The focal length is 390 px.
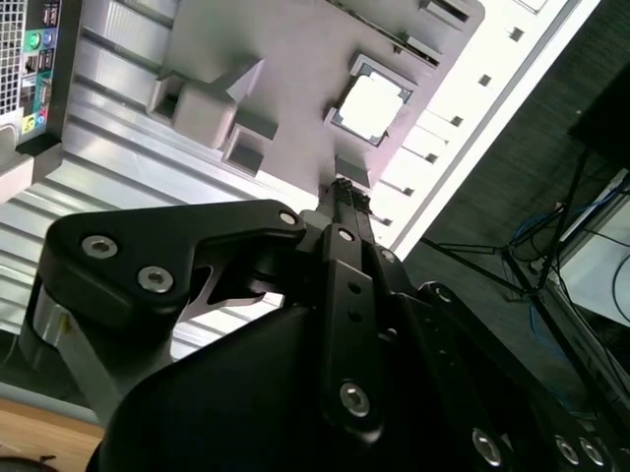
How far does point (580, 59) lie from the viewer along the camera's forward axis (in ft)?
3.52

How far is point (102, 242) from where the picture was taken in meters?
0.07

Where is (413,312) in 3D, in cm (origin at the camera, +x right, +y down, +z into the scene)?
(2.4, 1.9, 9.4)

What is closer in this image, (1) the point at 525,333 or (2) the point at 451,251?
(2) the point at 451,251

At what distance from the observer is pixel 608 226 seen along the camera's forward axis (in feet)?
3.89

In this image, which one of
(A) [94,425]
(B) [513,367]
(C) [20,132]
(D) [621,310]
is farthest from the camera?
(D) [621,310]

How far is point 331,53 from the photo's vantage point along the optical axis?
1.051ft

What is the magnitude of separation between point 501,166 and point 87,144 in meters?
1.21

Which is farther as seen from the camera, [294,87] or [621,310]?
[621,310]

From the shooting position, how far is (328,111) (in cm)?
34.5

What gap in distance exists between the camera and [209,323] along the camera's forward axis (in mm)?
495

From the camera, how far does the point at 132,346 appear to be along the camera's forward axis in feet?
0.23

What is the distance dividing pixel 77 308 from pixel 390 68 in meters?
0.31

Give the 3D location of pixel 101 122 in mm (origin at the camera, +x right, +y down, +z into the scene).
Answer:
(-199, -105, 365)

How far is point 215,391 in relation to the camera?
0.06 m

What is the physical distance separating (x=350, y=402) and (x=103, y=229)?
58 millimetres

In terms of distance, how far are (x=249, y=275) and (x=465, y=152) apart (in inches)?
12.50

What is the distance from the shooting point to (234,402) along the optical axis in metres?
0.06

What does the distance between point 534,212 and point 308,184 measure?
4.001 ft

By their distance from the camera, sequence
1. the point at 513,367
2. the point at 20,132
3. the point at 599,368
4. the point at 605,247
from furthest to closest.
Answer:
the point at 605,247, the point at 599,368, the point at 20,132, the point at 513,367

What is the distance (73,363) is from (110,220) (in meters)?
0.03

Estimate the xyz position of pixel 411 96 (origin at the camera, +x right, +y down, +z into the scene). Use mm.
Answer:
(82, -114, 324)

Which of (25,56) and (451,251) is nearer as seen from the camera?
(25,56)
